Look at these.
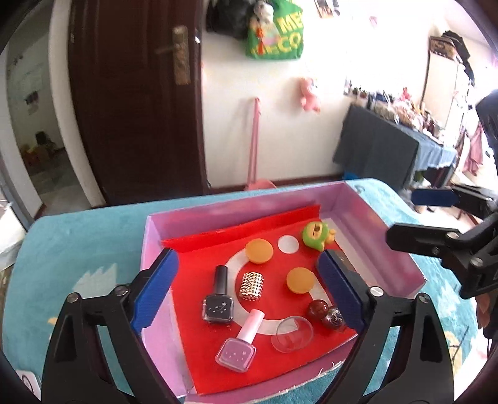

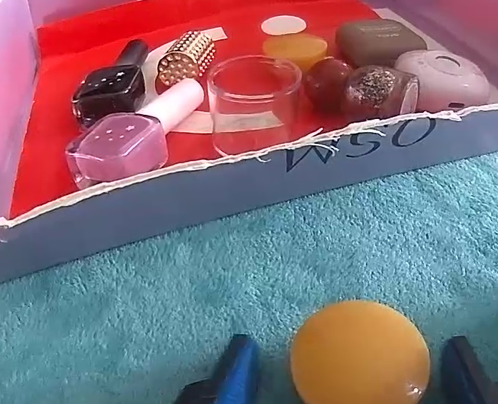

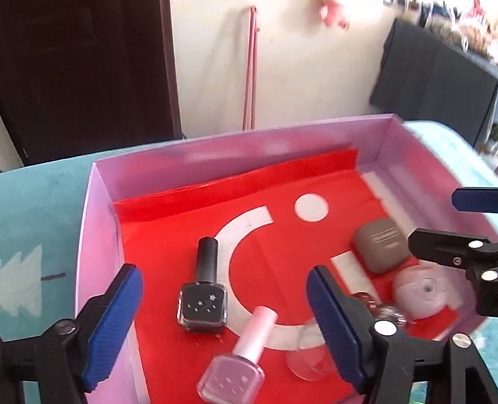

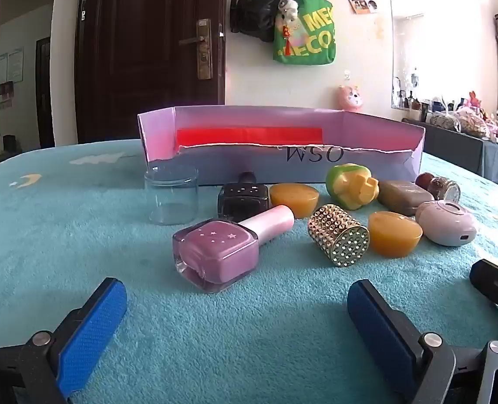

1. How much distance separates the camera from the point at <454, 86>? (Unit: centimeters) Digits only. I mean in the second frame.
19.0
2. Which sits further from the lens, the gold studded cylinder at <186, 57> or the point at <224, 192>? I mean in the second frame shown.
gold studded cylinder at <186, 57>
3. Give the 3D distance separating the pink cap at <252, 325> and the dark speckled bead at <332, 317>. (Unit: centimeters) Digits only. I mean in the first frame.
9.1
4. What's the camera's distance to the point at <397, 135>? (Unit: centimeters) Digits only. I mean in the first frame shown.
85.9
